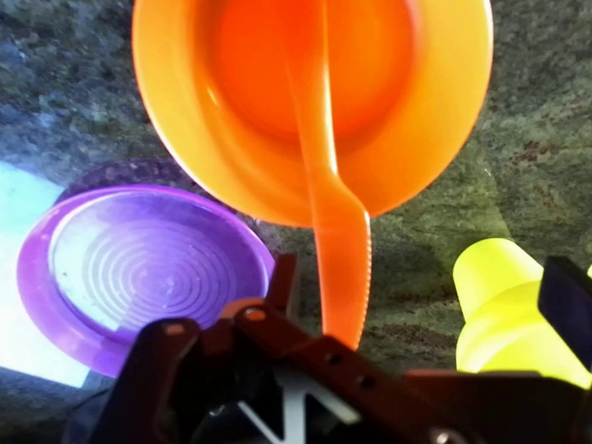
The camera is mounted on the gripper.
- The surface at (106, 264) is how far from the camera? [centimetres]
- ~34.7 centimetres.
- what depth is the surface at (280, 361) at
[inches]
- ~3.8 inches.
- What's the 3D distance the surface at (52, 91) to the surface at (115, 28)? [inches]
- ~2.2 inches.
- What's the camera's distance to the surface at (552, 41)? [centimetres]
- ~27.0 centimetres.
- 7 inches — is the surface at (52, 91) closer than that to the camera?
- No.
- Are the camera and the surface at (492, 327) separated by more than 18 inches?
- No.
